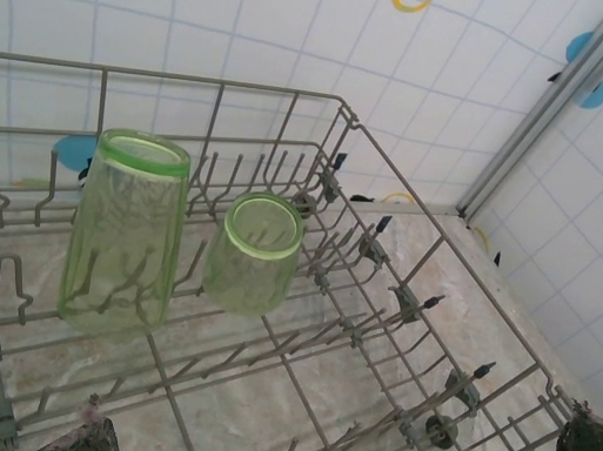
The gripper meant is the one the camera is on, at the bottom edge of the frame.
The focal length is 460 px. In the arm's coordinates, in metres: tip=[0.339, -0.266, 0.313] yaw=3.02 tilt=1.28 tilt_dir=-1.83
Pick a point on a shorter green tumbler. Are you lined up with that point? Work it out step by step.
Shorter green tumbler: pixel (254, 251)
Going straight down, the gripper lands: below the picture
Offset right in the picture ≈ 0.002 m
Offset up in the picture ≈ 0.223 m
Picture right, in the arm's axes = (cos(yaw), sin(yaw)) = (cos(3.02), sin(3.02)) = (-0.993, 0.121)
Picture up, in the arm's axes = (-sin(yaw), cos(yaw)) = (-0.121, -0.993)
Move = offset right × picture right + offset up × picture up = 0.002 × (-0.993, 0.121) + 0.223 × (-0.121, -0.993) = (-0.029, -0.221) m
Goal = tip + move = (0.339, -0.266) + (-0.029, -0.221) = (0.310, -0.487) m
Distance to move = √((-0.029)² + (-0.221)²) = 0.223 m
Lined up (within 0.02 m)? 0.223 ≥ 0.02, so no
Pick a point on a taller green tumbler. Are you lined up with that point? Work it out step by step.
Taller green tumbler: pixel (125, 234)
Going straight down, the gripper lands: below the picture
Offset right in the picture ≈ -0.088 m
Offset up in the picture ≈ 0.198 m
Picture right, in the arm's axes = (cos(yaw), sin(yaw)) = (cos(3.02), sin(3.02)) = (-0.993, 0.121)
Picture up, in the arm's axes = (-sin(yaw), cos(yaw)) = (-0.121, -0.993)
Move = offset right × picture right + offset up × picture up = -0.088 × (-0.993, 0.121) + 0.198 × (-0.121, -0.993) = (0.063, -0.207) m
Goal = tip + move = (0.339, -0.266) + (0.063, -0.207) = (0.402, -0.473) m
Distance to move = √(0.063² + (-0.207)²) = 0.216 m
Lined up (within 0.02 m)? 0.216 ≥ 0.02, so no
